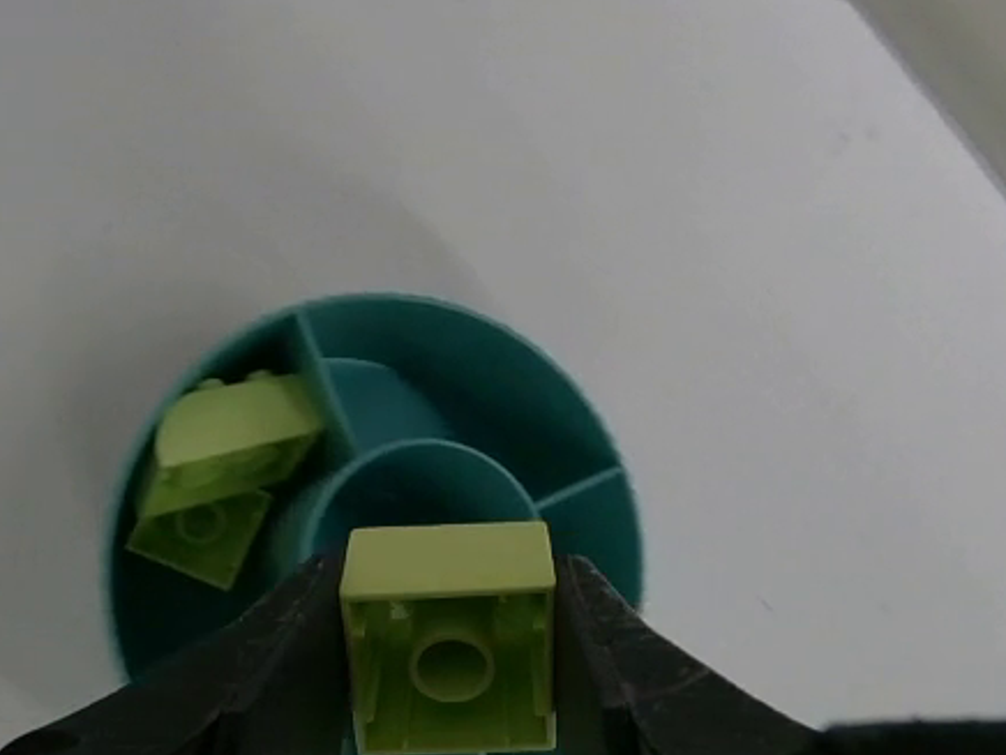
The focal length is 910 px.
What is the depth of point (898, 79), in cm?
46.0
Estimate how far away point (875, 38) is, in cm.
45.8
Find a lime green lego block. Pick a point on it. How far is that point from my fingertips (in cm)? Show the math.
Where the fingertips would meet: pixel (448, 573), depth: about 14.9 cm
Lime green lego block: pixel (448, 640), depth: about 13.6 cm
Forward = object depth - fingertip depth = 13.6 - 14.9 = -1.3 cm
Right of the fingertips: about 0.1 cm
Down from the fingertips: about 0.9 cm
Straight-line distance = sqrt(forward^2 + right^2 + down^2) = sqrt((-1.3)^2 + 0.1^2 + 0.9^2) = 1.6 cm
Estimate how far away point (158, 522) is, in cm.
25.3
